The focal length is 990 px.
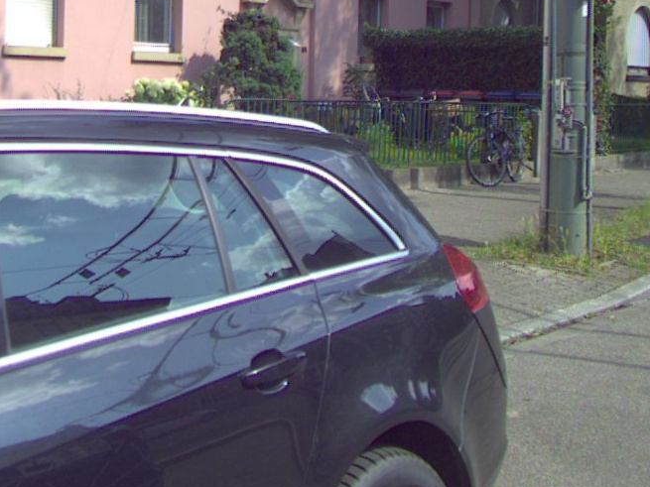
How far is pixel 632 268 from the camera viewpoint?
927cm

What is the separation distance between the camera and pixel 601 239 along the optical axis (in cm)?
973

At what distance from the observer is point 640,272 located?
364 inches

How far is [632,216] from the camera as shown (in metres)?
11.8

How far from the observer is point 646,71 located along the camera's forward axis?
1176 inches

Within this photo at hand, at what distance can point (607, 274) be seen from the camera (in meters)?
9.03

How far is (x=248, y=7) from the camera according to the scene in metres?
18.0

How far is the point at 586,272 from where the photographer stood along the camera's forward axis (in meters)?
9.04
